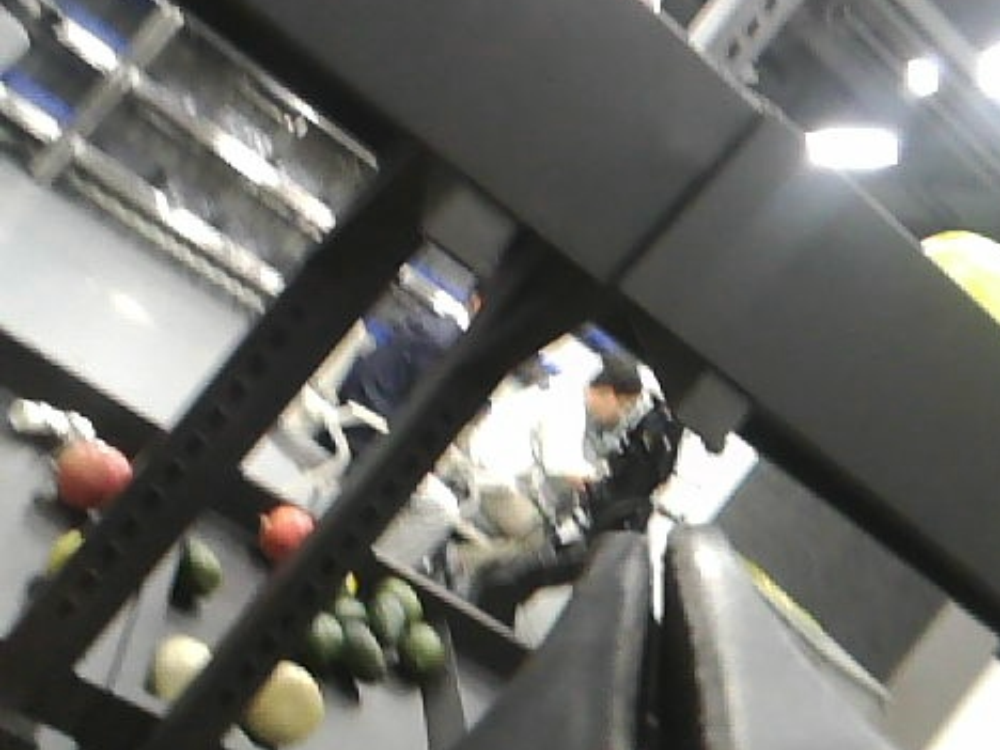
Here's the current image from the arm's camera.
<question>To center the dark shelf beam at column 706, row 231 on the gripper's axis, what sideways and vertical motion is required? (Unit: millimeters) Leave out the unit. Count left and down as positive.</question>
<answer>(-26, 49)</answer>
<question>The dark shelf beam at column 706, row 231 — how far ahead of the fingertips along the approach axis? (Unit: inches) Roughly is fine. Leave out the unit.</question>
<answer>13</answer>
